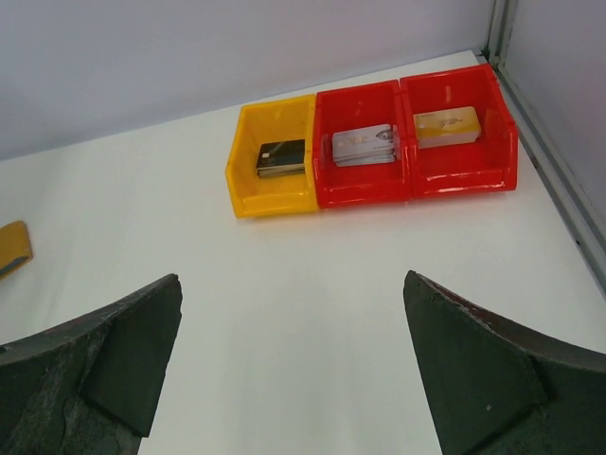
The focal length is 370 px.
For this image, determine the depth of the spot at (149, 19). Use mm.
621 mm.

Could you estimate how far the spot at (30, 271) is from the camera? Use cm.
59.5 cm.

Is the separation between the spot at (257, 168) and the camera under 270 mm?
No.

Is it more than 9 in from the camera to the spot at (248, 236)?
Yes.

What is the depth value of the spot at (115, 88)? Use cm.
71.8 cm.

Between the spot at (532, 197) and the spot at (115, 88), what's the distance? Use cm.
74.2 cm.

